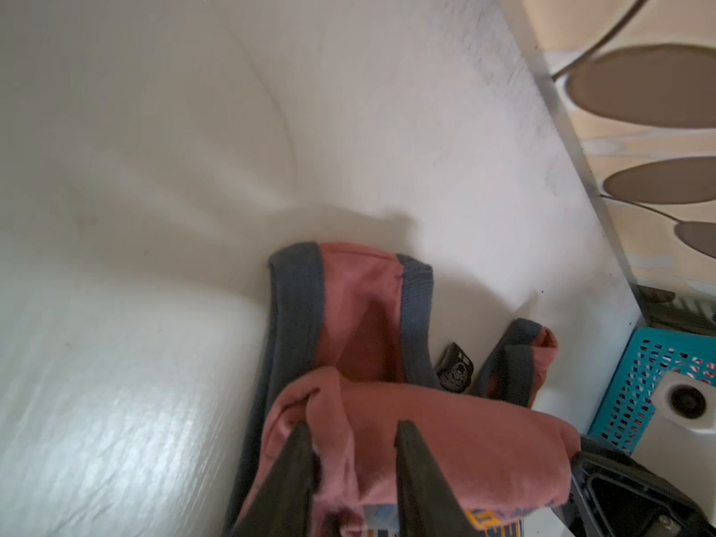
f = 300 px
Prompt: From the camera, how far is the straps @ (347,307), in cm?
Response: 13.5 centimetres

Prompt: Which of the two, the spot at (377,258) or the spot at (231,116), is further from the camera?
Response: The spot at (377,258)

Prompt: Is the separation between the spot at (647,185) and the camera under 40 centimetres? Yes or no?
Response: Yes

